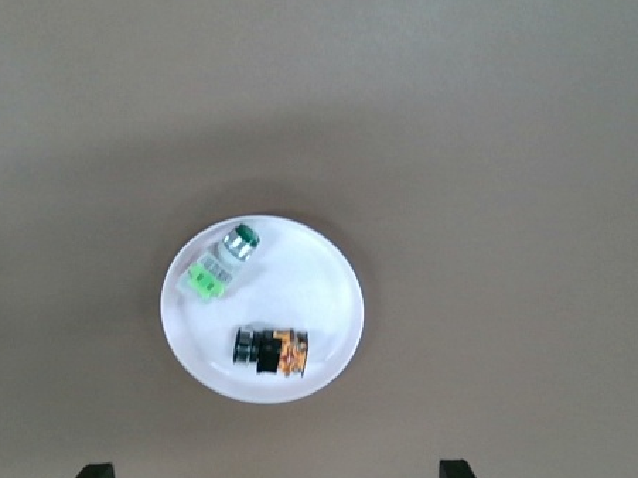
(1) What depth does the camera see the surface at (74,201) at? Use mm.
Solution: About 484 millimetres from the camera.
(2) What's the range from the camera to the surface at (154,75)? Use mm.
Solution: The depth is 454 millimetres.
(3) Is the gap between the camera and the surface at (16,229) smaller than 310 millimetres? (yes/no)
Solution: no
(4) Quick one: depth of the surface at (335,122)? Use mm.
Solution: It's 463 millimetres away.
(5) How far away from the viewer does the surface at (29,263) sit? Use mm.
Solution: Approximately 501 millimetres.
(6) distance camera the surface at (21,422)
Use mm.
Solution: 549 millimetres from the camera.
